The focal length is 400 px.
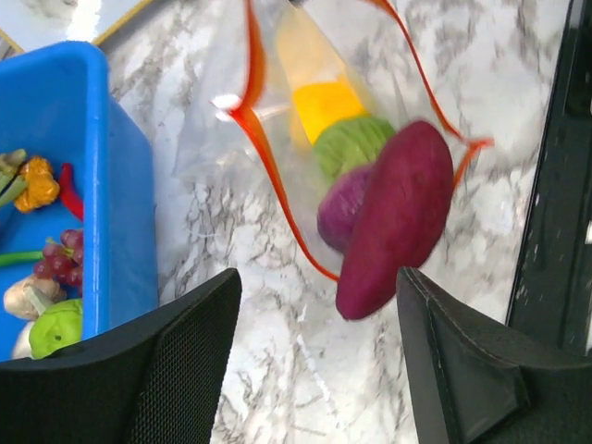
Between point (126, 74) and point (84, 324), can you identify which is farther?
point (126, 74)

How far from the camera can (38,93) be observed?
1.393 feet

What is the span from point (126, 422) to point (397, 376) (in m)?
0.31

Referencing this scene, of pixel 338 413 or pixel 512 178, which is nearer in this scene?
pixel 338 413

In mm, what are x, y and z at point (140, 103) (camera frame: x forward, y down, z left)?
(515, -146, 190)

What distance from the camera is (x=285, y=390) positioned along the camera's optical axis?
361 millimetres

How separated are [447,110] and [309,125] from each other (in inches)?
6.15

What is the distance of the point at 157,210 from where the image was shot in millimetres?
457

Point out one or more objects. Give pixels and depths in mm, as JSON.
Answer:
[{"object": "blue bin", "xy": [122, 185], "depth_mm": 384}]

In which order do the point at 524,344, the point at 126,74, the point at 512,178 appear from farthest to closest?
1. the point at 126,74
2. the point at 512,178
3. the point at 524,344

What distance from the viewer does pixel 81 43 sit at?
0.38 m

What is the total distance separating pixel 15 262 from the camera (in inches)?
18.36

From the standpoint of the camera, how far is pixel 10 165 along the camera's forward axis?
479 millimetres

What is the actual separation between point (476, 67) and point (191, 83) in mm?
332

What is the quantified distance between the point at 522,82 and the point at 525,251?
0.593 ft

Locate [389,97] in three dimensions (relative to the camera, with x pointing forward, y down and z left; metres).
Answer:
(0.428, -0.135, -0.103)

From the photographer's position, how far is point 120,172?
15.22 inches

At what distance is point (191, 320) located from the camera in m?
0.10
